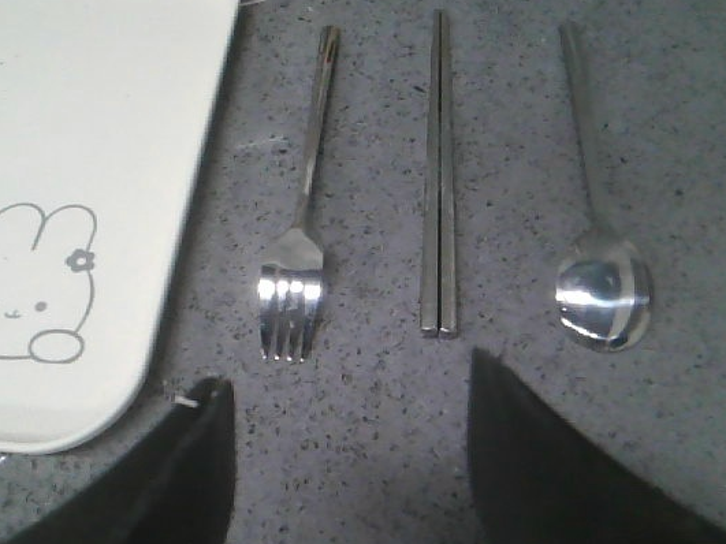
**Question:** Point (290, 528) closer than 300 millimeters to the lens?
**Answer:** Yes.

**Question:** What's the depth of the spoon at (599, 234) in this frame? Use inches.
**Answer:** Approx. 11.2 inches.

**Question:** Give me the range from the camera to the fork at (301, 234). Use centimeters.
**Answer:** Approx. 27.8 centimeters.

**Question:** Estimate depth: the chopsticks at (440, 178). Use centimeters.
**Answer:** Approx. 29.5 centimeters.

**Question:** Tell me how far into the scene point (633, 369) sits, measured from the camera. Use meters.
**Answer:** Approx. 0.256 meters.

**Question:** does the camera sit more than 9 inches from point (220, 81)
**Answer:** Yes.

